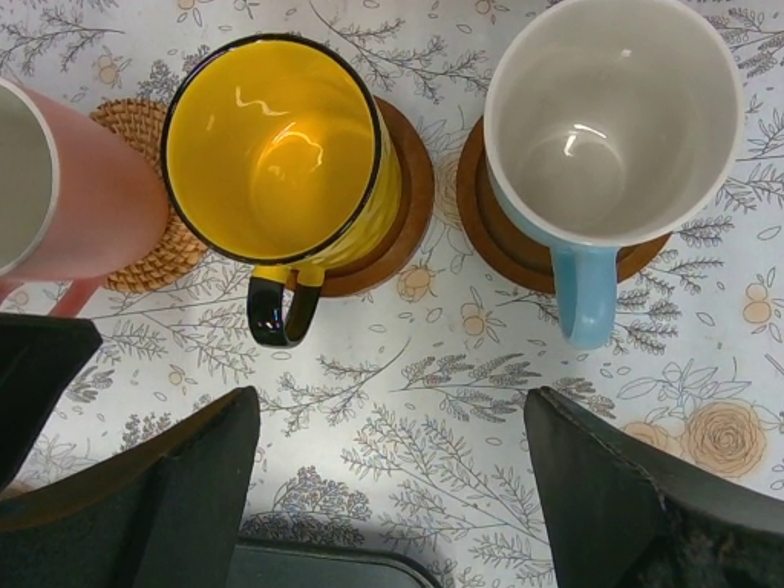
Using top-left origin pixel coordinates, which of the blue cup at <614, 101> or the pink cup at <19, 190> has the maximum vertical coordinate?
a: the pink cup
b: the blue cup
Answer: a: the pink cup
Suppose the blue cup at <614, 101> gets packed so it sits right over the pink cup at <19, 190>. In the photo, does the blue cup at <614, 101> move left or right?
a: left
b: right
Answer: a: left
If this photo is mirrored horizontally, which side of the blue cup at <614, 101> will the pink cup at <19, 190> be on, right or left?
a: left
b: right
Answer: b: right
Which way should the woven coaster at <135, 120> slide to reach the farther side edge of the photo, right or left?
a: left
b: right
Answer: b: right
